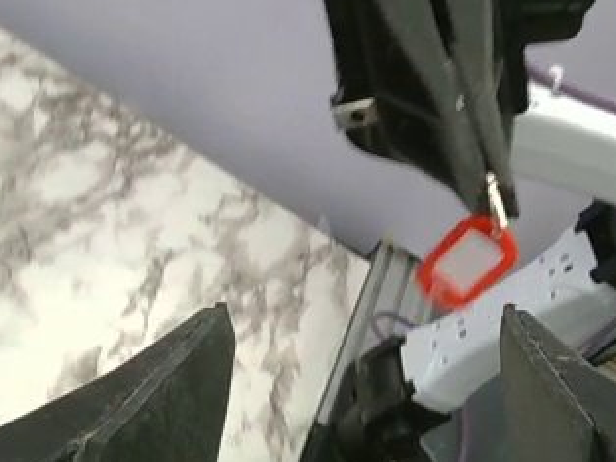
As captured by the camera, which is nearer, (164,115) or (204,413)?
(204,413)

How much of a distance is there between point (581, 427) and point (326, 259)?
33.00 inches

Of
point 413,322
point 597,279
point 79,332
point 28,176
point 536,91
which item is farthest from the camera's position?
point 413,322

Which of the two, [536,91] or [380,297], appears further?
[380,297]

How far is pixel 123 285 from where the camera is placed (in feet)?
2.520

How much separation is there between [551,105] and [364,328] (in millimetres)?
496

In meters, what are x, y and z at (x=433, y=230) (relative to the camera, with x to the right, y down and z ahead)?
(0.157, -0.001, 0.956)

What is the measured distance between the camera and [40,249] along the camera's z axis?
2.459 feet

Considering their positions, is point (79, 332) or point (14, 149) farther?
point (14, 149)

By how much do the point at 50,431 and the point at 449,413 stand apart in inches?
23.41

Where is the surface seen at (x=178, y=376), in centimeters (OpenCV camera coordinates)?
(-1.8, 2.1, 11.5)

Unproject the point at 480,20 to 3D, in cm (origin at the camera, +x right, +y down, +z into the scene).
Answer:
(5.7, -6.9, 24.9)

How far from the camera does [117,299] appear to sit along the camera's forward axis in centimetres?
75.5

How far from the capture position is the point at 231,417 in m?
0.728

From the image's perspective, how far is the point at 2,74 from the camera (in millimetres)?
869

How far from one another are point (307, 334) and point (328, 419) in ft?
0.327

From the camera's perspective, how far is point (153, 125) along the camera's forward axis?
3.052ft

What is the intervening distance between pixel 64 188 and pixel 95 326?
0.163 metres

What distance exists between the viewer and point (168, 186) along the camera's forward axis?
0.880m

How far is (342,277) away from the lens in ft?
3.002

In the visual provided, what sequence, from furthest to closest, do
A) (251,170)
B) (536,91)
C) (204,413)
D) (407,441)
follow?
(251,170) → (407,441) → (536,91) → (204,413)

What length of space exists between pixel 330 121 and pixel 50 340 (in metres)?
0.393

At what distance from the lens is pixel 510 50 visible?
11.39 inches
